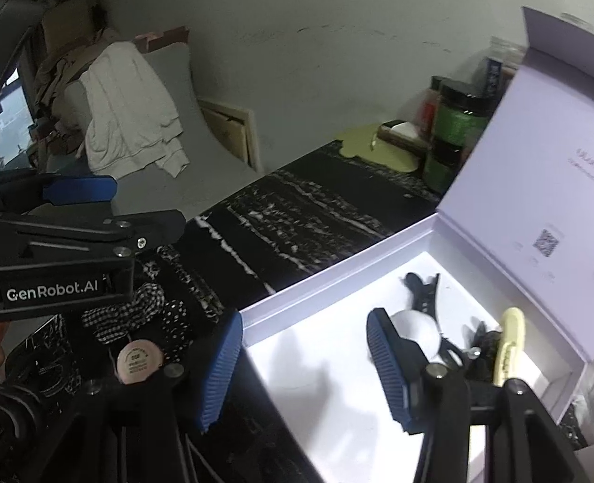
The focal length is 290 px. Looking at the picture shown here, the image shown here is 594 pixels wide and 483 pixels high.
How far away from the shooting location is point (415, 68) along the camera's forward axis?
41.8 centimetres

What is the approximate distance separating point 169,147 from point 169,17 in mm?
707

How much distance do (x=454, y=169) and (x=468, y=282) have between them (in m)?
0.163

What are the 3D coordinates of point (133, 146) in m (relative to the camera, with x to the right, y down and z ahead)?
(-0.499, -0.288, 0.746)

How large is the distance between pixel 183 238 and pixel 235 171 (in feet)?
2.090

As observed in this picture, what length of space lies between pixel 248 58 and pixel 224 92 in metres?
0.226

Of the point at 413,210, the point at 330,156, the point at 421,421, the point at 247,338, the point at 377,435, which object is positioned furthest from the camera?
the point at 330,156

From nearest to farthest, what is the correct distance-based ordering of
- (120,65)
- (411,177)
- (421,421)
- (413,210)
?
(421,421) → (413,210) → (411,177) → (120,65)

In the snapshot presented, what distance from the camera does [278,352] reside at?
0.239m

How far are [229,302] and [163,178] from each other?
71.0 cm

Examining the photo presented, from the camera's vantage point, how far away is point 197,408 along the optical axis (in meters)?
0.066

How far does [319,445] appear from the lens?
0.596 ft

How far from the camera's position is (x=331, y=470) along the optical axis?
0.166 meters

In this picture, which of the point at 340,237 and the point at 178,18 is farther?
the point at 178,18

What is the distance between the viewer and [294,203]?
38.1 cm

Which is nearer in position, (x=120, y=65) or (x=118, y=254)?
(x=118, y=254)

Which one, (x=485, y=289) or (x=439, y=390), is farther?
(x=485, y=289)

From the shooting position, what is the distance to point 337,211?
14.43 inches

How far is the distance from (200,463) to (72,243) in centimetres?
19.9

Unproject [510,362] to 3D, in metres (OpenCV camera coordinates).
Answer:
(0.173, 0.099, 0.173)

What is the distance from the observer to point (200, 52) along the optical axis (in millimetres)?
884

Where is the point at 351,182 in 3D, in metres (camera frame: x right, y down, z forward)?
(0.079, -0.085, 0.409)

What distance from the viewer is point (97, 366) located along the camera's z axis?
22.5 centimetres
